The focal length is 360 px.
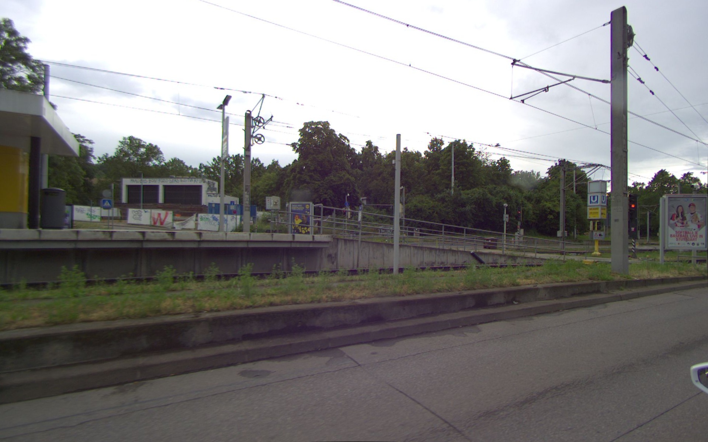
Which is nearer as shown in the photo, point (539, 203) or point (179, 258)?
point (179, 258)

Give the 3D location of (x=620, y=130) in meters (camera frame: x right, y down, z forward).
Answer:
(7.27, -2.48, 10.03)

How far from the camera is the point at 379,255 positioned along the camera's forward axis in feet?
41.0

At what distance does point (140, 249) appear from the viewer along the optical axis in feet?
28.8

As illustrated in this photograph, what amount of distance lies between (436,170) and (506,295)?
1890 inches

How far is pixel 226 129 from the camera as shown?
11.2m

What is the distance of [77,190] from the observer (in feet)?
246

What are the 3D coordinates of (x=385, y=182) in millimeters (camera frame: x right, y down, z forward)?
(4145, -5773, 52853)

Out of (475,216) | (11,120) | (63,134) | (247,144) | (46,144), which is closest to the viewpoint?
(11,120)

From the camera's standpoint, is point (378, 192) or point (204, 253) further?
point (378, 192)

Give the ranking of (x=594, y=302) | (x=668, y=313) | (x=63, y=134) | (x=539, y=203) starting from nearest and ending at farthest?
(x=668, y=313), (x=594, y=302), (x=63, y=134), (x=539, y=203)

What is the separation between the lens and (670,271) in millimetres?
10964

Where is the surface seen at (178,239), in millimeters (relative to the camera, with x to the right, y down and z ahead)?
(-4251, 368, 8668)

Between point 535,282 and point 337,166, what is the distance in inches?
1361

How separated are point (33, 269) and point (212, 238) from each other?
3574 millimetres

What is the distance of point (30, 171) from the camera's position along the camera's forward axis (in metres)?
9.23

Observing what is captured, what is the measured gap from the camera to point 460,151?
51.8 m

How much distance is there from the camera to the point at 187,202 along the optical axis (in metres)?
61.2

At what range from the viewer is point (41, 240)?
7.37 meters

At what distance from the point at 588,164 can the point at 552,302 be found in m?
31.0

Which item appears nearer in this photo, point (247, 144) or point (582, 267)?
point (582, 267)

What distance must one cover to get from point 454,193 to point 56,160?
117 feet

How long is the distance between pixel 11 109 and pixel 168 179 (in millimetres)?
60142
